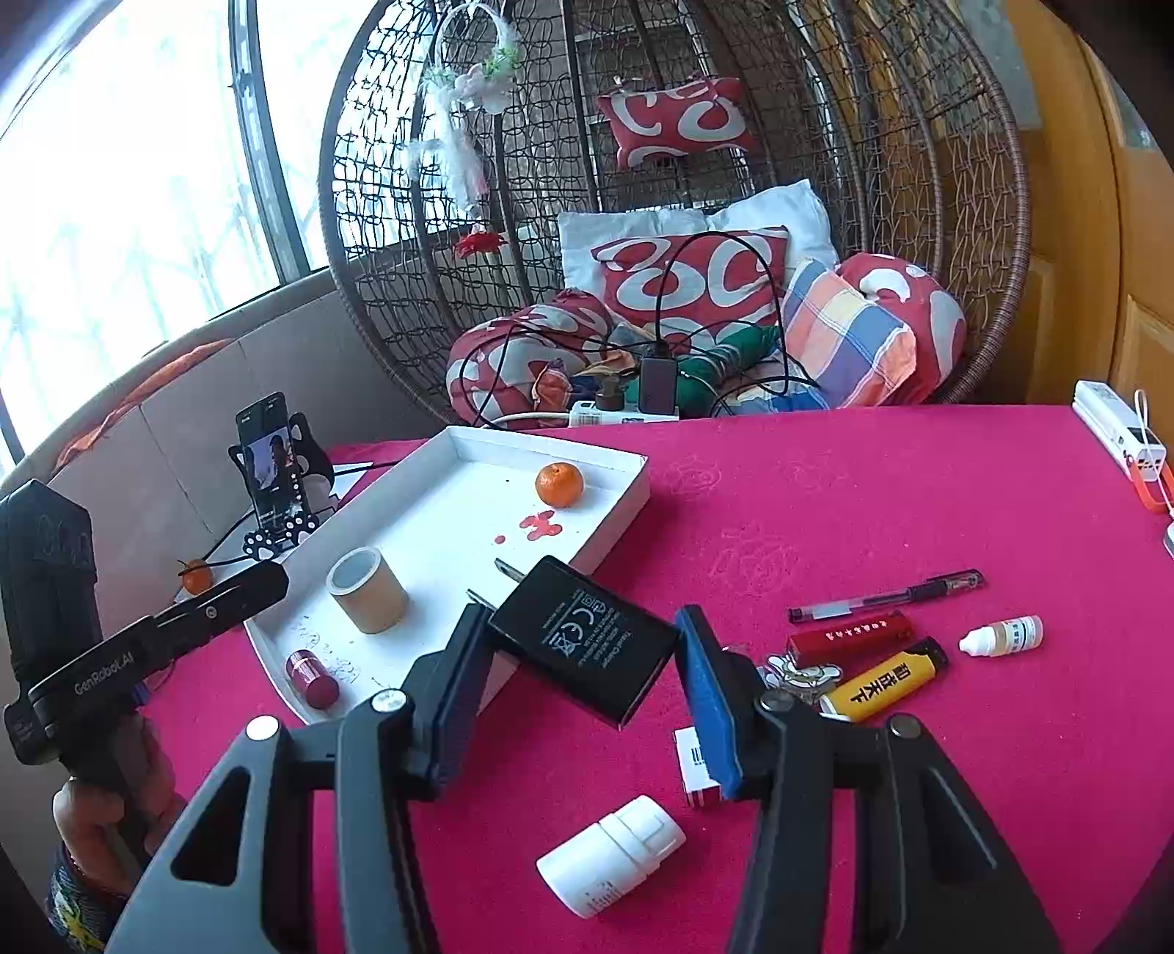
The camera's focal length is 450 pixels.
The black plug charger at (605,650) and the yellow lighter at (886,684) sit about 179 millimetres from each other.
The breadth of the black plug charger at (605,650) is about 27 millimetres.
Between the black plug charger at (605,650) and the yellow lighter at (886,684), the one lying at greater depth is the yellow lighter.
